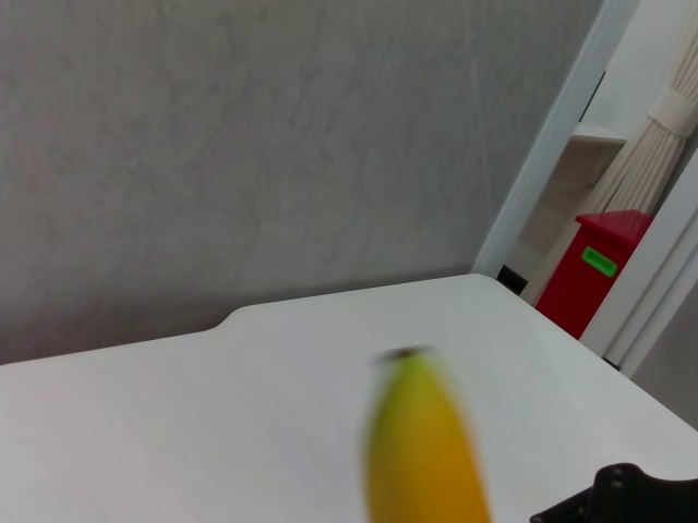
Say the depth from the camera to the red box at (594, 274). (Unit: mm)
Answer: 1515 mm
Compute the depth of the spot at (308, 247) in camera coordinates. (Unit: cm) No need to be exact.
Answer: 62 cm
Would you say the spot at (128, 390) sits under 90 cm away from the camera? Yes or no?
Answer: yes
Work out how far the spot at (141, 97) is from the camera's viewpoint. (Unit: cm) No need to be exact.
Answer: 43 cm
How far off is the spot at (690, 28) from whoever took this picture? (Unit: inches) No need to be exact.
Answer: 56 in
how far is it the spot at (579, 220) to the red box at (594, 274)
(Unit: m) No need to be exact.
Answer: 0.13 m
